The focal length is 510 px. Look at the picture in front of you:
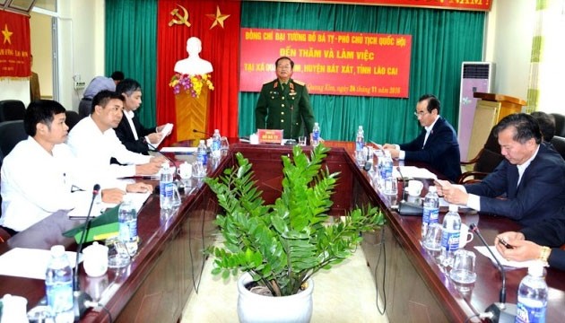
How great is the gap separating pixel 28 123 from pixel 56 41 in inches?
153

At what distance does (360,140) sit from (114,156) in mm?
1862

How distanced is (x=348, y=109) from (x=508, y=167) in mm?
4222

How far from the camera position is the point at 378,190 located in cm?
272

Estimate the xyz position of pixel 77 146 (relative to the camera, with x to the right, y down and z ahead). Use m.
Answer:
(-1.11, -0.08, 2.78)

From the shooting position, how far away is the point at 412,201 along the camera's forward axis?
2.39 meters

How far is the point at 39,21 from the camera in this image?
23.4 ft

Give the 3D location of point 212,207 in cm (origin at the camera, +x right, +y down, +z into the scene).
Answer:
(-44, 29, 322)

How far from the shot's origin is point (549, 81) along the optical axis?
192 inches

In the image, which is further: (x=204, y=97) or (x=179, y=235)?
(x=204, y=97)

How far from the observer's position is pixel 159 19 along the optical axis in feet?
20.9

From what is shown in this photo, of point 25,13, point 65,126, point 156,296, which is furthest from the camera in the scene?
point 25,13

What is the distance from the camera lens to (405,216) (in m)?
2.22

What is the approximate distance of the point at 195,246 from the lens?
8.87ft

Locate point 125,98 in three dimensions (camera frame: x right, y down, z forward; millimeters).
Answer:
(-1053, -423, 3418)

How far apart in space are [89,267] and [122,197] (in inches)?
28.3

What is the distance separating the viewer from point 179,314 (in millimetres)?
2479

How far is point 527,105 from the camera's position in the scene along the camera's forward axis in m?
5.07

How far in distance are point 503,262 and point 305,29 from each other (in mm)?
5096

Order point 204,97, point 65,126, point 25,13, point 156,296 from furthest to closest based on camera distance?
point 204,97, point 25,13, point 65,126, point 156,296

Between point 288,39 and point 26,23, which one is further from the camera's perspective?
point 288,39

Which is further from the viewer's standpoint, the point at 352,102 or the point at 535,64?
the point at 352,102

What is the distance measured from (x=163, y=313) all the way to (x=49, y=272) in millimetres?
908
